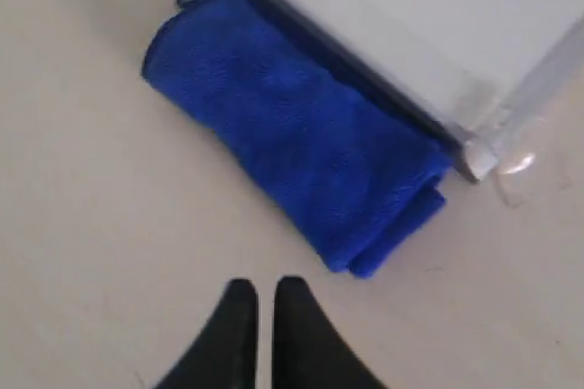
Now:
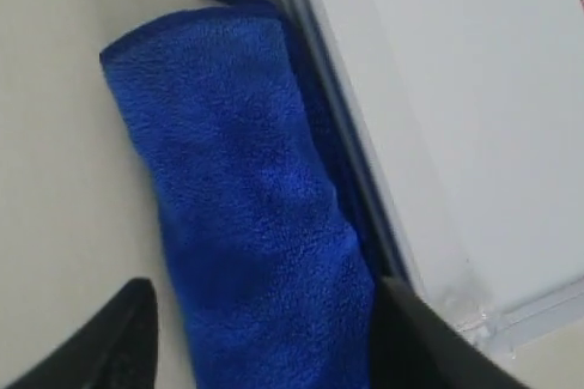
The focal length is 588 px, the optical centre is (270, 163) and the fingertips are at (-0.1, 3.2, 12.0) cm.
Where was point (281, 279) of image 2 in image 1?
[311, 136]
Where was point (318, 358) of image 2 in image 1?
[363, 173]
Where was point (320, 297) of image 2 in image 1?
[344, 136]
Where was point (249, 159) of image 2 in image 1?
[253, 78]
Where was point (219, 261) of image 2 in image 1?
[270, 149]
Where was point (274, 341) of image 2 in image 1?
[327, 176]
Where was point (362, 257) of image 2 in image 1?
[370, 103]
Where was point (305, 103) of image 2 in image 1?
[280, 31]
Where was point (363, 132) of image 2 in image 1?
[330, 30]
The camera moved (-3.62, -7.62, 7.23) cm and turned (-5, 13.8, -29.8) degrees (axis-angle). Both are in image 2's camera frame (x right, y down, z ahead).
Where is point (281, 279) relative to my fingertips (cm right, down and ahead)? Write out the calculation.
In image 1: (311, 136)
Lens distortion: small
Without the rotation = (311, 136) rotated by (5, -13.8, 29.8) degrees = (196, 74)
Parallax in y = 74 - 279 = -205 px
Pixels from centre = 74 - 163 = -89 px
Depth = (focal length * move down - pixels from centre * move ahead) / parallax = (588 * (-7.62) - (-89) * 7.23) / (-205) = (-4480.56 - (-643.47)) / (-205) = -3837.09 / (-205) = 18.7 cm
Right of the camera = (x - centre x) * depth / focal length = (281 - 270) * 18.7 / 588 = 0.3 cm
Down from the camera = (y - centre y) * depth / focal length = (279 - 163) * 18.7 / 588 = 3.7 cm
Offset = (right, down, depth) - fingertips = (0.3, 3.7, 18.7) - (-0.1, 3.2, 12.0) = (0.4, 0.5, 6.7) cm
Between the fingers? no
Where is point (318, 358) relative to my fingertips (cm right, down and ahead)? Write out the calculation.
In image 1: (363, 173)
Lens distortion: small
Without the rotation = (363, 173) rotated by (5, -13.8, 29.8) degrees = (223, 132)
Parallax in y = 132 - 358 = -226 px
Pixels from centre = 132 - 163 = -31 px
Depth = (focal length * move down - pixels from centre * move ahead) / parallax = (588 * (-7.62) - (-31) * 7.23) / (-226) = (-4480.56 - (-224.13)) / (-226) = -4256.43 / (-226) = 18.8 cm
Right of the camera = (x - centre x) * depth / focal length = (318 - 270) * 18.8 / 588 = 1.5 cm
Down from the camera = (y - centre y) * depth / focal length = (358 - 163) * 18.8 / 588 = 6.2 cm
Offset = (right, down, depth) - fingertips = (1.5, 6.2, 18.8) - (-0.1, 3.2, 12.0) = (1.6, 3.0, 6.8) cm
Between the fingers? no
